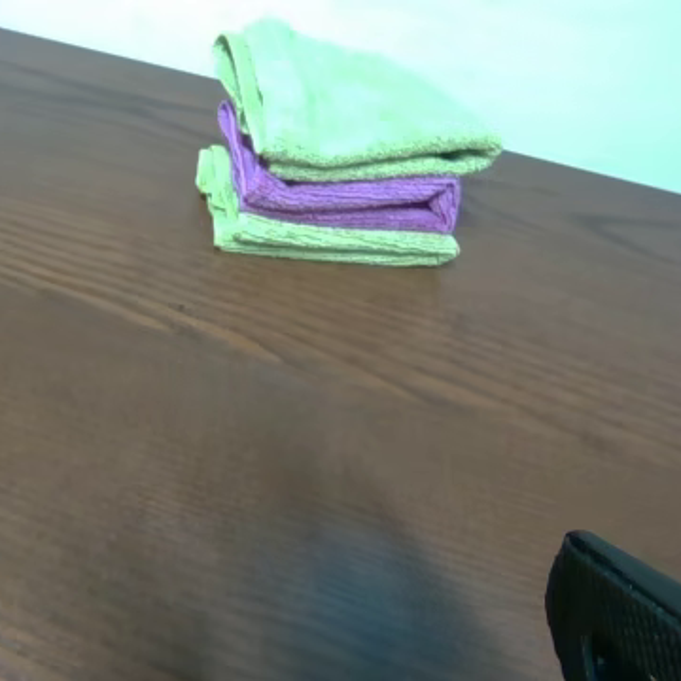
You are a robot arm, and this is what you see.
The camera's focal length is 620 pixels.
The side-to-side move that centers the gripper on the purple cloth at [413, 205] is 92 millimetres right.
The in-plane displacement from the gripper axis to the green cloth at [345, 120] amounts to 47 millimetres right and 31 millimetres up.
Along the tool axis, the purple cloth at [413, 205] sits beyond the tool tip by 306 millimetres.
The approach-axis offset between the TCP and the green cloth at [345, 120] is 300 millimetres.
